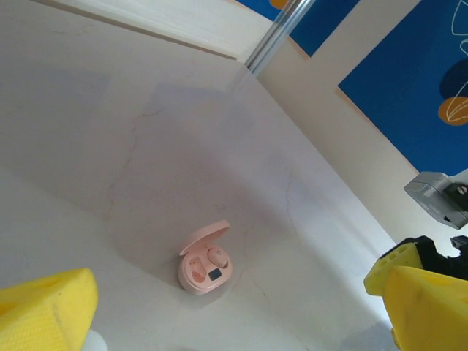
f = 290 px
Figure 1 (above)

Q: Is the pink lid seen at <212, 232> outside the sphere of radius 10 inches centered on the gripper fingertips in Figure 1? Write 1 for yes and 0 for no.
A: 0
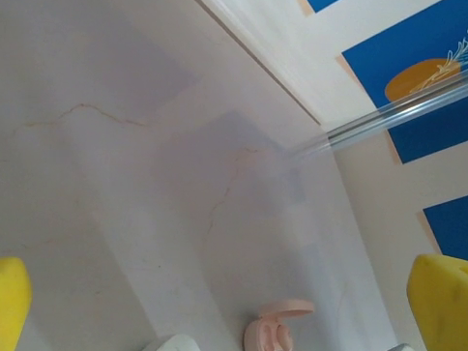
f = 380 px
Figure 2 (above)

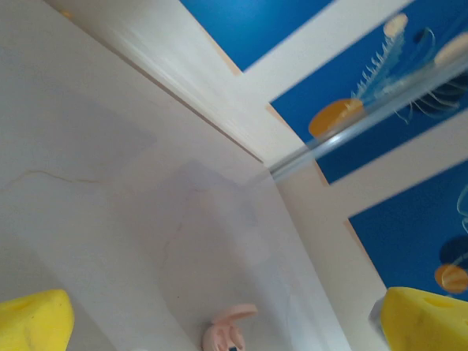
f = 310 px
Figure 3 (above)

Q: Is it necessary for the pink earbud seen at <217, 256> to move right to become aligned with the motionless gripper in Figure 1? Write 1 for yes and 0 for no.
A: 1
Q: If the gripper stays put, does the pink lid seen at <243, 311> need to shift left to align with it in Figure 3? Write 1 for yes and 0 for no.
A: 1
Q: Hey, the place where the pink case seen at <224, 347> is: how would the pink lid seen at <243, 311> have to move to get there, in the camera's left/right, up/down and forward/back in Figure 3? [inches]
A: 0.8 to the left / 1.4 down / 0.2 back
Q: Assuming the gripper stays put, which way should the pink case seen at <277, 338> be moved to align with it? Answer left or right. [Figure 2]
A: left
